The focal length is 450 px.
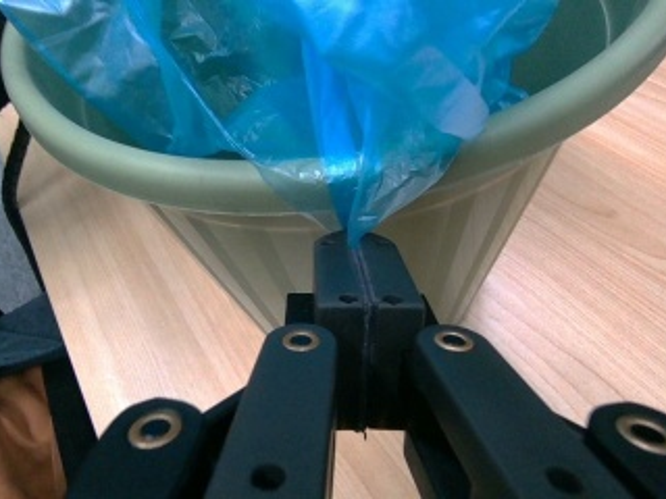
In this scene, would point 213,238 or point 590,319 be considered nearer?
point 213,238

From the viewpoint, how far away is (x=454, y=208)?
12.0cm

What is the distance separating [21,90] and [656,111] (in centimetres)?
41.0

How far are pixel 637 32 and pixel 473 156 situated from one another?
59 mm

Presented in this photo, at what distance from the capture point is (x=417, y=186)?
0.085 metres

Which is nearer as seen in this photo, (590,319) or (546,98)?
(546,98)

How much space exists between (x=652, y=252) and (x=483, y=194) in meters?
0.221

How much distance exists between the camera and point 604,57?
0.340 feet

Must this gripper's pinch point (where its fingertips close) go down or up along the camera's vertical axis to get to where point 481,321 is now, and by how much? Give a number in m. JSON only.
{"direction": "down", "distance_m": 0.035}

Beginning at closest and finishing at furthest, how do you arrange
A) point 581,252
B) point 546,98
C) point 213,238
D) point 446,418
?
point 446,418 → point 546,98 → point 213,238 → point 581,252

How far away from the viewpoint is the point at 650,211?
309mm

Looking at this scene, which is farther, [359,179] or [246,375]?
[246,375]

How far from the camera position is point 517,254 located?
0.990 feet

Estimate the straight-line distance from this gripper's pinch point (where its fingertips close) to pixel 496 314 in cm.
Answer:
19.6

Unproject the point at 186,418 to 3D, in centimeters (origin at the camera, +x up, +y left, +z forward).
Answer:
(-2.3, 2.0, 5.9)

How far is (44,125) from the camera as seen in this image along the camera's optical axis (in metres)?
0.114

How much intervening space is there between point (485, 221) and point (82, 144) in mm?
121

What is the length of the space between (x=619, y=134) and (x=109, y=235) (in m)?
0.398

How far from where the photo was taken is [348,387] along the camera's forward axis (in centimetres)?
8.3

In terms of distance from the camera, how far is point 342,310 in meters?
0.079

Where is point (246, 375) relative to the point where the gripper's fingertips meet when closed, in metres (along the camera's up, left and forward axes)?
(-0.069, 0.055, 0.164)

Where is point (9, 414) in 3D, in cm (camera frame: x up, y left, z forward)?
(-12.1, 23.6, 31.2)

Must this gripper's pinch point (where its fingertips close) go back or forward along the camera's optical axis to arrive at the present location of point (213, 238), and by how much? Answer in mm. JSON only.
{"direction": "forward", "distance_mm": 29}

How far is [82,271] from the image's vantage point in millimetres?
333

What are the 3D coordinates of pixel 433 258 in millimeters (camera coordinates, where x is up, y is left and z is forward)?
(-3, -34, 156)

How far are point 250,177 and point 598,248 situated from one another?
278 millimetres

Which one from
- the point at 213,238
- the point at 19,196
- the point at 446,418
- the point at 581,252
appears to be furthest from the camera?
the point at 19,196
